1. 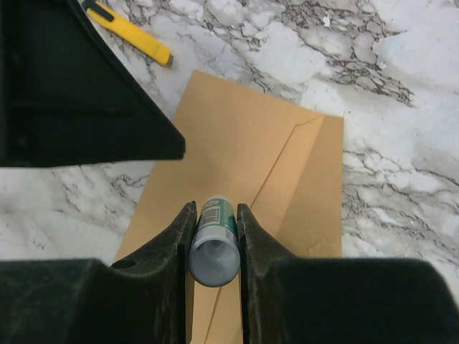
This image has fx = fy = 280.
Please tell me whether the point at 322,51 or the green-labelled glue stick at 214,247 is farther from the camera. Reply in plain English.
Of the pair the point at 322,51 and the green-labelled glue stick at 214,247, the one farther out is the point at 322,51.
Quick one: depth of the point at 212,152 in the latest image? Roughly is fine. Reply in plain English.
The distance between the lens and the point at 212,152 in the latest image is 0.22 meters.
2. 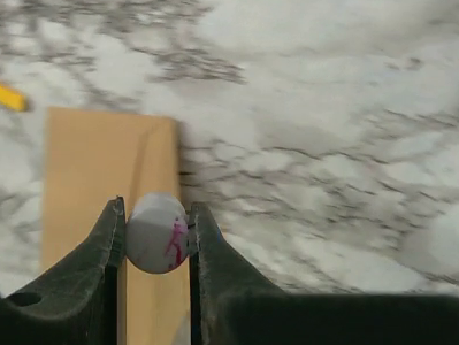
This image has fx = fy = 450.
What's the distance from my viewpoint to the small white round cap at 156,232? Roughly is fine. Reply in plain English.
The small white round cap at 156,232 appears at a camera distance of 0.13 meters.
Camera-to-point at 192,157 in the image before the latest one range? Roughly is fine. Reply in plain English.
The z-distance from the camera to the point at 192,157 in the image before the latest one is 0.23 meters.
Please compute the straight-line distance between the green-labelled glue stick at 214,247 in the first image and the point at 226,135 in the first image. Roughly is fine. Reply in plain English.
A string stretched from the green-labelled glue stick at 214,247 in the first image to the point at 226,135 in the first image would measure 0.13 meters.
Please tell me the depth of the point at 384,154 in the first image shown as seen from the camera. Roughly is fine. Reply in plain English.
From the lens, the point at 384,154 in the first image shown is about 0.20 meters away.
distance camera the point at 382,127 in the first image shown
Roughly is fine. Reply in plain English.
The estimated depth of the point at 382,127 in the first image shown from the camera is 0.21 meters.
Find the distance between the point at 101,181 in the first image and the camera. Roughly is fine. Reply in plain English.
Looking through the camera, the point at 101,181 in the first image is about 0.24 meters away.
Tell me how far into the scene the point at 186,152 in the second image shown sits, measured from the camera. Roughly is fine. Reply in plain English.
The depth of the point at 186,152 in the second image shown is 0.32 meters.
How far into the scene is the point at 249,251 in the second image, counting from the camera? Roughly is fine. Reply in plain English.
Measured from the camera, the point at 249,251 in the second image is 0.31 meters away.
